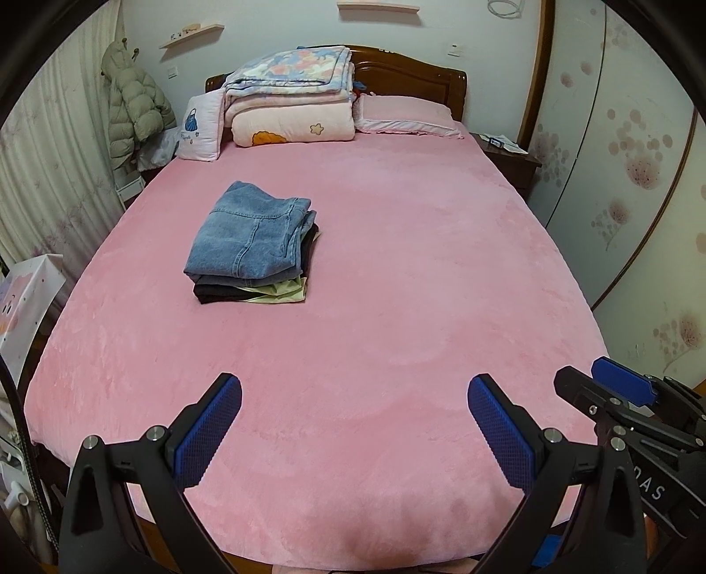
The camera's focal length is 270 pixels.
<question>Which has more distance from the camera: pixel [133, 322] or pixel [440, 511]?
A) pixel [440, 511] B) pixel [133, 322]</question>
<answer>B</answer>
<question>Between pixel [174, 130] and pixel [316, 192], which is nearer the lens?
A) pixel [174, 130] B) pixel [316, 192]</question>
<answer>B</answer>
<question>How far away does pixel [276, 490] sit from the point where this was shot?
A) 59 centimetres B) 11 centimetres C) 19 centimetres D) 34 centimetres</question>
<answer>D</answer>
